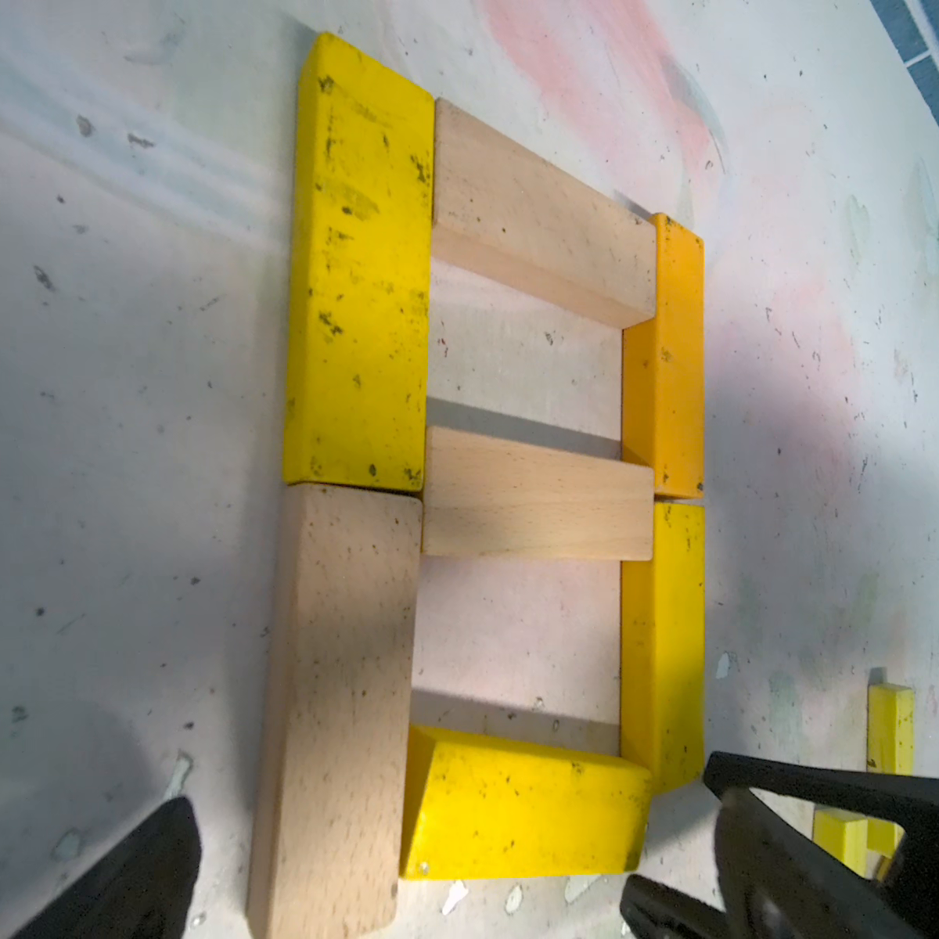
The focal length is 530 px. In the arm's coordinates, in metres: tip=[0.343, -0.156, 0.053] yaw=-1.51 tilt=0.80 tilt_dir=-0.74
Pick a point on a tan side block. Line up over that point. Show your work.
Tan side block: at (330, 714)
Going straight down, the gripper lands at: (385, 753)
Gap right in the image ≈ -0.013 m
Gap up in the image ≈ 0.010 m
Image right, in the arm's axes = (cos(yaw), sin(yaw)) = (cos(-1.51), sin(-1.51)) = (0.061, -0.998)
Image up, in the arm's axes = (-sin(yaw), cos(yaw)) = (0.998, 0.061)
Move = gap right * image right + gap up * image up = -0.013 * (0.061, -0.998) + 0.010 * (0.998, 0.061) = (0.009, 0.014) m
New position = tip + move = (0.343, -0.156) + (0.009, 0.014) = (0.352, -0.142) m
Length of the move = sqrt(0.009^2 + 0.014^2) = 0.017 m
Lined up before moving (within 0.02 m)? 0.017 < 0.02, so yes
